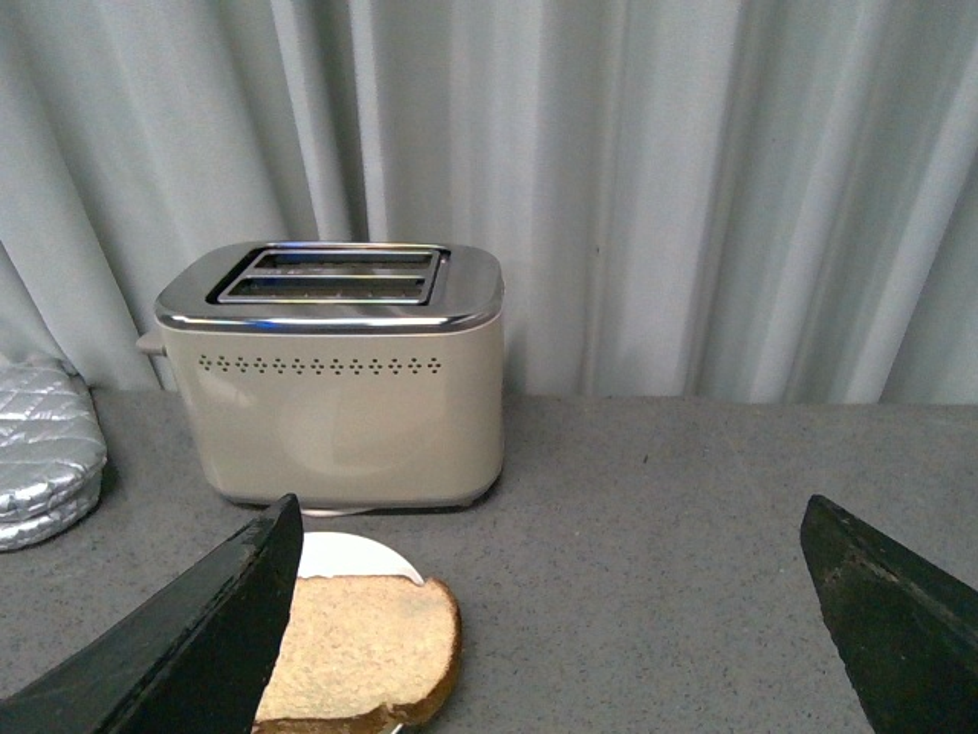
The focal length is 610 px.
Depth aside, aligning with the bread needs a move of 3 inches to the left and 10 inches down.
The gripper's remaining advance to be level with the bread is 6 inches.
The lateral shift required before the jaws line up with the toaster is 4 inches to the left.
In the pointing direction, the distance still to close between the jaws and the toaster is 11 inches.
